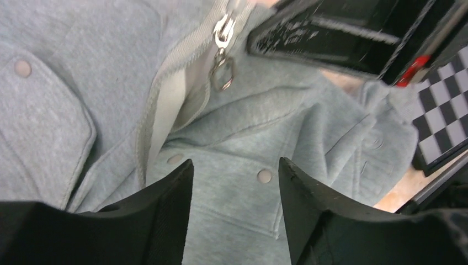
**Question:** Sideways direction to move the gripper away from the snap button near column 23, row 69?
**Answer:** right

**Question:** Which way does the snap button near column 23, row 69 need to move relative to the camera to reach the zipper slider near column 223, row 32, farther or closer?
**Answer:** closer

**Question:** Against the snap button near column 23, row 69, is the zipper slider near column 223, row 32 positioned right or left in this shot?
**Answer:** right

